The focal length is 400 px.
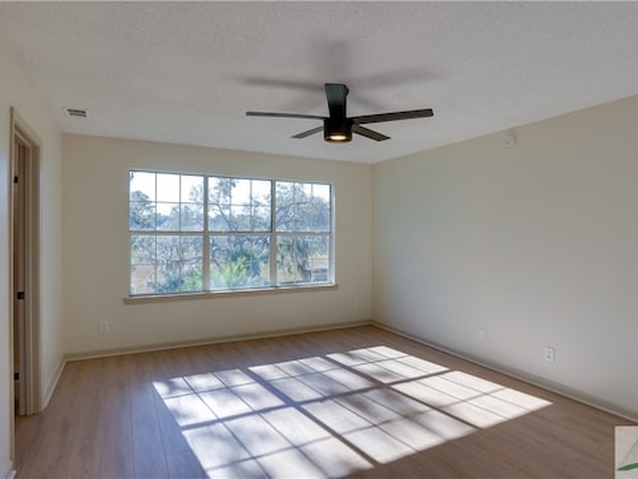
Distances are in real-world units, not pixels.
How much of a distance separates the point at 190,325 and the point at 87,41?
3308 millimetres

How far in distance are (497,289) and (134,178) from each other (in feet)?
13.4

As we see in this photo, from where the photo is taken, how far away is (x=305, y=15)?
1.88 m

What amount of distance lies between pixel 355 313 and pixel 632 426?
135 inches

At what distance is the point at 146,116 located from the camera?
3.51 m

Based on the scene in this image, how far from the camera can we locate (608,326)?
10.3 feet

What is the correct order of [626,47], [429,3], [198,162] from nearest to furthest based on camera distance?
[429,3] < [626,47] < [198,162]

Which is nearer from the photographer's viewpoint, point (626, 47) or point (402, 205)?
point (626, 47)

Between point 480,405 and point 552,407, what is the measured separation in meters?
0.55

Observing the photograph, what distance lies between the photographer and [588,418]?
2982 millimetres

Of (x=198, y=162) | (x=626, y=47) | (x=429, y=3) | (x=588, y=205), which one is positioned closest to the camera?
(x=429, y=3)

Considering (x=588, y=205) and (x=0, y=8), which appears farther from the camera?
(x=588, y=205)

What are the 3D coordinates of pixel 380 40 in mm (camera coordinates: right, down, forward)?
(329, -1061, 2138)

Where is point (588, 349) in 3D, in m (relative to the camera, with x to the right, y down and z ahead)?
(2.18, 0.89, 3.26)

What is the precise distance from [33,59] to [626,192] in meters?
4.11

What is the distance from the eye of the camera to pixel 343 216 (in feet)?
18.8

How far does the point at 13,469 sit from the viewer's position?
2.26 metres

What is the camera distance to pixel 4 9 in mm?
1851

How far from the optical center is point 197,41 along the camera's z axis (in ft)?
7.05

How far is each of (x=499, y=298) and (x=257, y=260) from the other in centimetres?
289

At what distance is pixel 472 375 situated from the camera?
12.6 ft

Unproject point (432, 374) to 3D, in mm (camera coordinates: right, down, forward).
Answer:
(1093, 1300, 3865)

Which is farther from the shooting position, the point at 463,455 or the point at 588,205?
the point at 588,205
